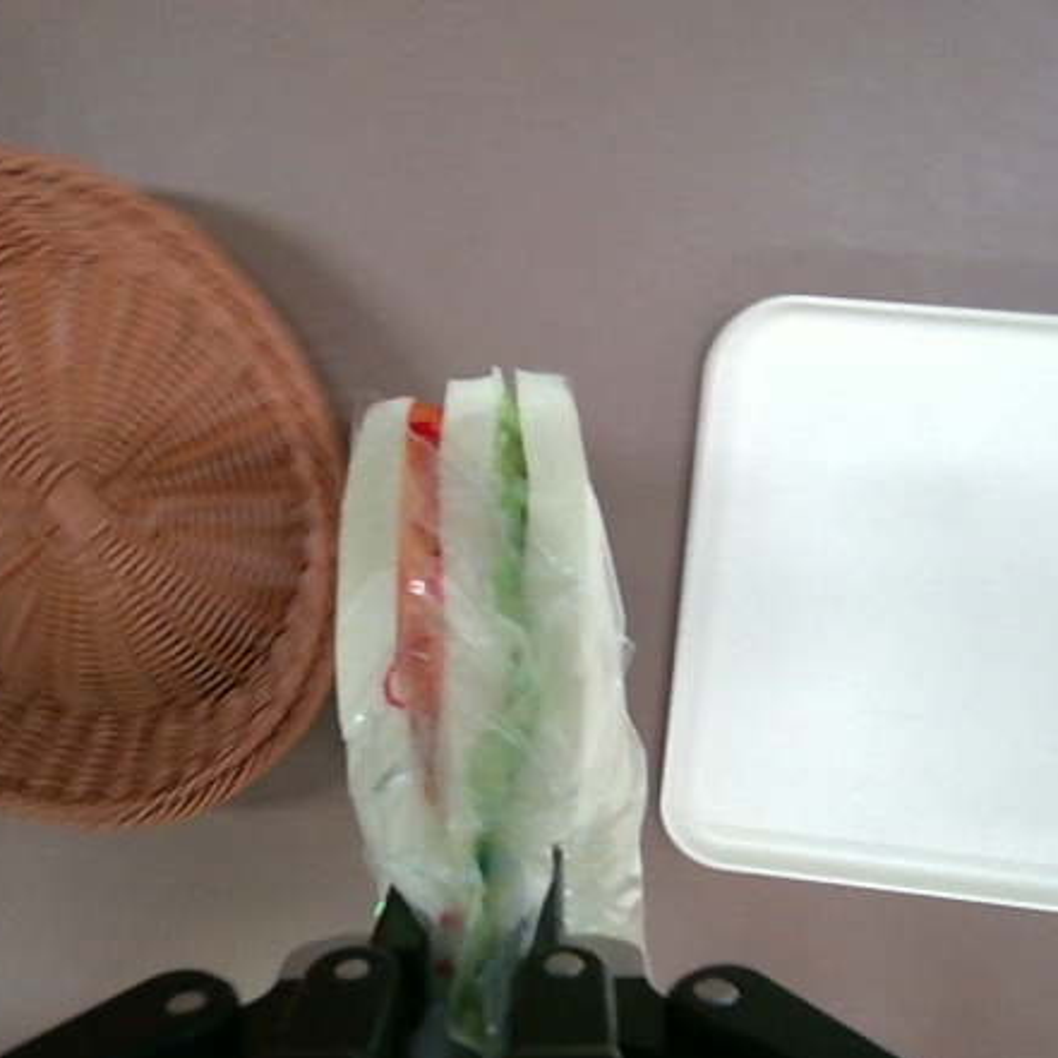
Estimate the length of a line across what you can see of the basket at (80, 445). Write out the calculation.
Physical size ≈ 28.4 cm
Edge pixels: (76, 169), (76, 824)
Apparent size = 824 - 169 = 655 px
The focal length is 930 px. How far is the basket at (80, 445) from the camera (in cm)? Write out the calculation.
Distance = focal length · physical size / apparent size = 930 · 28.4 / 655 = 40.3 cm
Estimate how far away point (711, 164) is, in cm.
36.9
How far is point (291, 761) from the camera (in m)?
0.474
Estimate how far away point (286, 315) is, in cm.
40.7
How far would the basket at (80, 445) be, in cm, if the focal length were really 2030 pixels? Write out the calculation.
Distance = focal length · physical size / apparent size = 2030 · 28.4 / 655 = 88.0 cm
